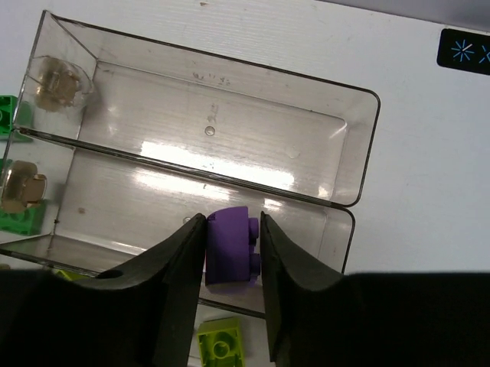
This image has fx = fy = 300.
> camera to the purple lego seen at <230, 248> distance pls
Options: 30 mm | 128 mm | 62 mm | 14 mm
128 mm
